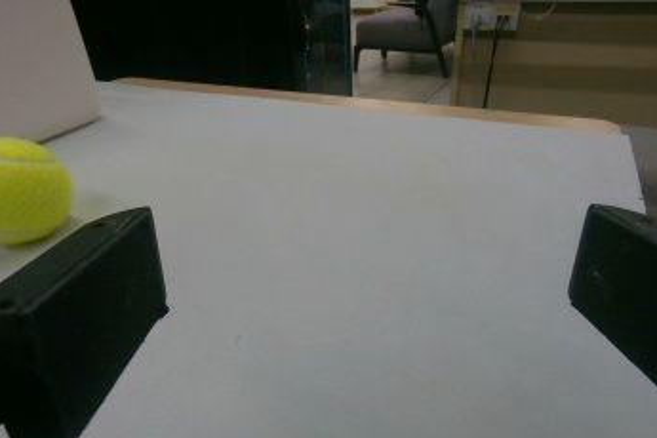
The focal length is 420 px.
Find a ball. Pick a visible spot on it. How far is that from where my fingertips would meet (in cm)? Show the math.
Where the fingertips would meet: at (369, 252), depth ≈ 11.2 cm
Ball: at (8, 191), depth ≈ 24.7 cm
Forward = object depth - fingertip depth = 24.7 - 11.2 = 13.5 cm
Right of the fingertips ≈ -20.6 cm
Down from the fingertips ≈ -2.9 cm
Straight-line distance = sqrt(forward^2 + right^2 + down^2) = sqrt(13.5^2 + (-20.6)^2 + (-2.9)^2) = 24.8 cm
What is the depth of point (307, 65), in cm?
172.4
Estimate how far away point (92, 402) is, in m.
0.067
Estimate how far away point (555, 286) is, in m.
0.211
